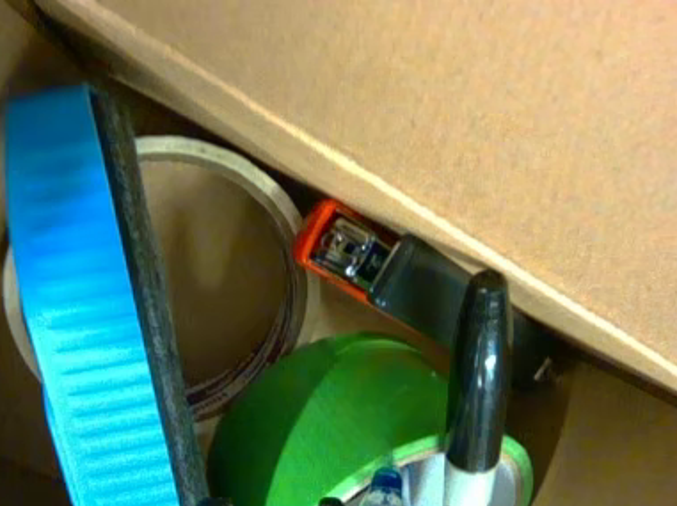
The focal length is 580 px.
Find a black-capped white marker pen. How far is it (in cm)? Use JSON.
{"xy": [482, 348], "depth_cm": 12.0}
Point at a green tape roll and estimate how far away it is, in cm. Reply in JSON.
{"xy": [336, 416], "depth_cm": 15.0}
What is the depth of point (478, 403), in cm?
12.6
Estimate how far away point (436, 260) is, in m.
0.13
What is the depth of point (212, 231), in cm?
18.6
